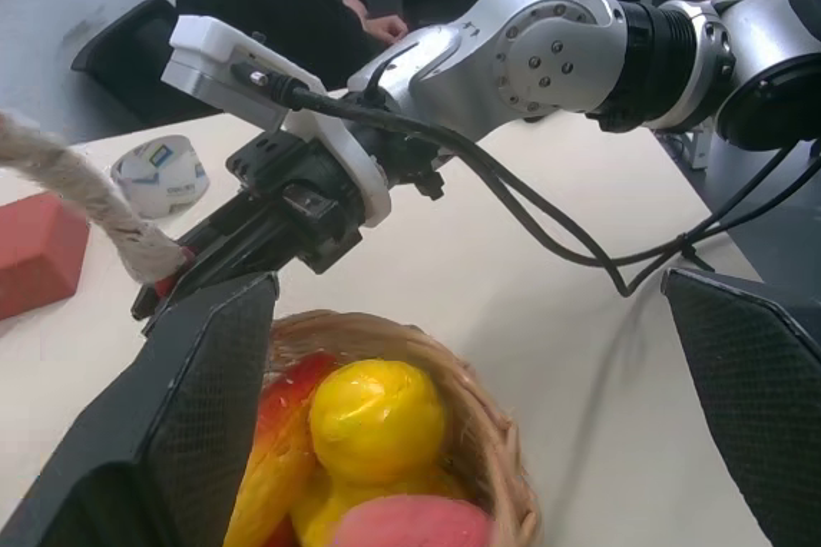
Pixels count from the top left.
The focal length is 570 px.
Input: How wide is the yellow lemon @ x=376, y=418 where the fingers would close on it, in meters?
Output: 0.062 meters.
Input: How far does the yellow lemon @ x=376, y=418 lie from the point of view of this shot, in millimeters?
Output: 250 millimeters.
